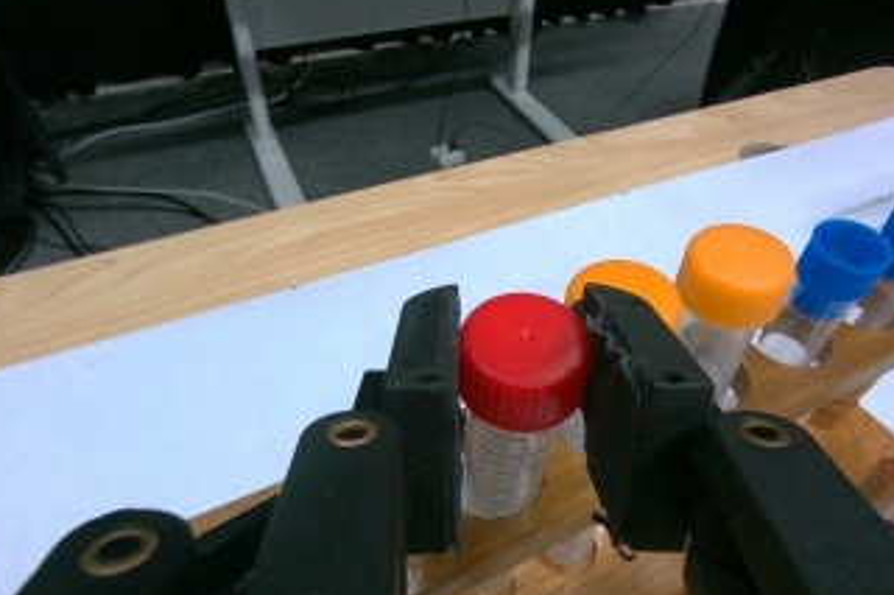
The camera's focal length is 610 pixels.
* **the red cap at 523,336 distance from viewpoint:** 8.8 cm
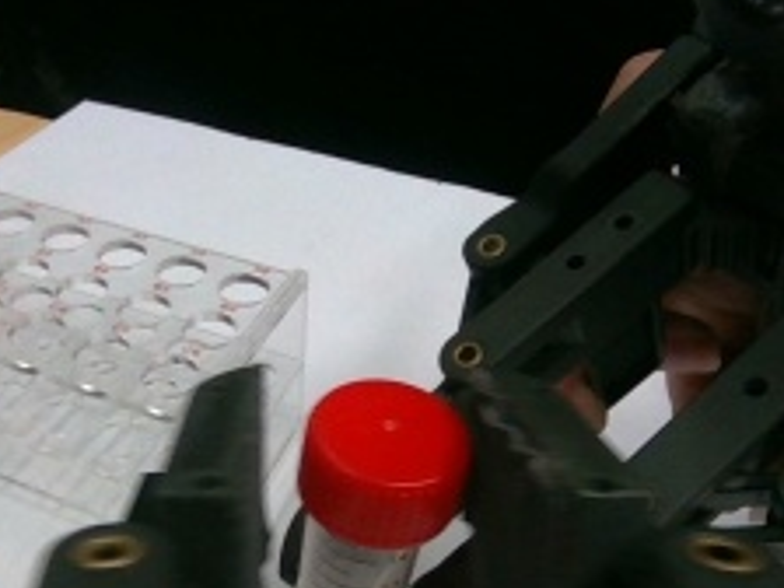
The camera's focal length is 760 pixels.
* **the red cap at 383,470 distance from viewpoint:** 9.3 cm
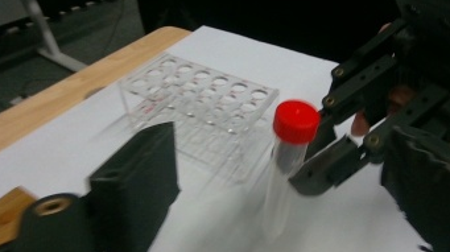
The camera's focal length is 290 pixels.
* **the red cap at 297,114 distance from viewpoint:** 13.2 cm
